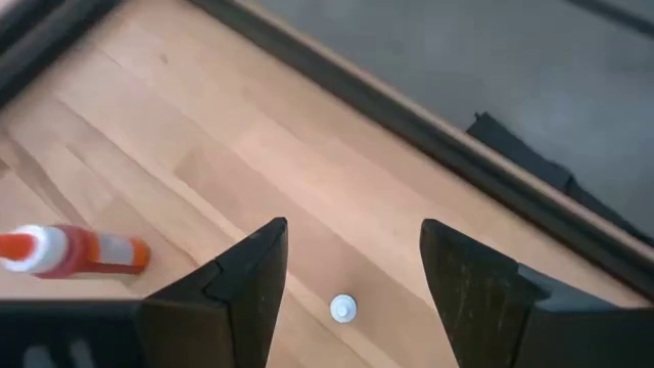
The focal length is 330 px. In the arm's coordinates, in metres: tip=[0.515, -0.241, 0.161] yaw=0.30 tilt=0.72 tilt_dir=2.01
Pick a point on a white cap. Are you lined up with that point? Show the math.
White cap: pixel (343, 305)
Spot straight below the gripper: (366, 277)
Error right in the image ≈ -0.018 m
Error up in the image ≈ -0.021 m
Image right, in the arm's axes = (cos(yaw), sin(yaw)) = (cos(0.30), sin(0.30)) = (0.955, 0.296)
Image up, in the arm's axes = (-sin(yaw), cos(yaw)) = (-0.296, 0.955)
Move = error right × image right + error up × image up = -0.018 × (0.955, 0.296) + (-0.021) × (-0.296, 0.955) = (-0.011, -0.025) m
New position = tip + move = (0.515, -0.241) + (-0.011, -0.025) = (0.504, -0.266) m
Distance to move = √((-0.011)² + (-0.025)²) = 0.027 m
Lined up (within 0.02 m)? 0.027 ≥ 0.02, so no
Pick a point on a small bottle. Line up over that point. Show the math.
Small bottle: pixel (53, 251)
Spot straight below the gripper: (366, 277)
Error right in the image ≈ -0.183 m
Error up in the image ≈ 0.008 m
Image right, in the arm's axes = (cos(yaw), sin(yaw)) = (cos(0.30), sin(0.30)) = (0.955, 0.296)
Image up, in the arm's axes = (-sin(yaw), cos(yaw)) = (-0.296, 0.955)
Move = error right × image right + error up × image up = -0.183 × (0.955, 0.296) + 0.008 × (-0.296, 0.955) = (-0.177, -0.047) m
New position = tip + move = (0.515, -0.241) + (-0.177, -0.047) = (0.338, -0.288) m
Distance to move = √((-0.177)² + (-0.047)²) = 0.183 m
Lined up to begin with (within 0.02 m)? 0.183 ≥ 0.02, so no
